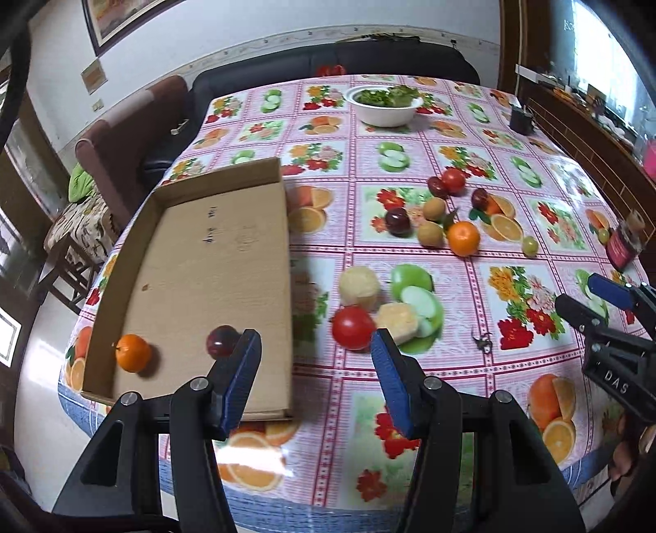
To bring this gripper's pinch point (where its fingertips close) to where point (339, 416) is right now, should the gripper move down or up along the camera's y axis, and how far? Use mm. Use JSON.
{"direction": "down", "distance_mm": 70}

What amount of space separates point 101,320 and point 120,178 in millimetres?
1263

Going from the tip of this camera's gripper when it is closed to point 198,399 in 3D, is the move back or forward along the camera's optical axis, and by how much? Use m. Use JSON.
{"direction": "back", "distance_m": 0.065}

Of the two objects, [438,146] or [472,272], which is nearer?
[472,272]

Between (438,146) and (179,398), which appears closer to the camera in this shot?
(179,398)

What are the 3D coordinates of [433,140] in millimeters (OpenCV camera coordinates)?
(202, -219, 358)

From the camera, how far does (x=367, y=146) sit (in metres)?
0.36

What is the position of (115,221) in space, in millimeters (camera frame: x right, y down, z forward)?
(-1223, -290, 1166)

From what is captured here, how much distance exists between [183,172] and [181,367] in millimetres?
368

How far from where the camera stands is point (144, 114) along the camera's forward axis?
1.02 meters

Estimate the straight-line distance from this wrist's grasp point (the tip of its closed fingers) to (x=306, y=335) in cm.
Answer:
7.4

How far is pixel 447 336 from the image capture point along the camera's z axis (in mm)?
180

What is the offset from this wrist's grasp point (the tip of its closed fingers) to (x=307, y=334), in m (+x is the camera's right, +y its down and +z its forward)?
(-0.006, 0.019, 0.071)

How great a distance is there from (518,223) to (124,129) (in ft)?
5.27

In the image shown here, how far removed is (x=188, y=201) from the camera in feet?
1.10

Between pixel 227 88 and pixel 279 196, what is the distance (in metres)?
1.48

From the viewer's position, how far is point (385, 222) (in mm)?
248

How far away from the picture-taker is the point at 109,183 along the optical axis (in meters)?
0.94

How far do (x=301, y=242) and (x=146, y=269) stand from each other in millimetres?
195

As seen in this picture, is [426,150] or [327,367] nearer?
[327,367]

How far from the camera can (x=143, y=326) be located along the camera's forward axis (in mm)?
216

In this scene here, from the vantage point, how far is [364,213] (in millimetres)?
277

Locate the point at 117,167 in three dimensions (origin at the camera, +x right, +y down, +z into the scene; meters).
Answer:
(-1.044, -0.535, 0.944)

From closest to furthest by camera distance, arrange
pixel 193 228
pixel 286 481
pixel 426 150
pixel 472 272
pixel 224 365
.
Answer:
pixel 224 365, pixel 286 481, pixel 472 272, pixel 193 228, pixel 426 150

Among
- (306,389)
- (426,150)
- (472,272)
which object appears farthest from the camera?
(426,150)

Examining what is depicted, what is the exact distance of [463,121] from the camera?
408 mm

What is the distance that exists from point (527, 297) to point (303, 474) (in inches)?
9.79
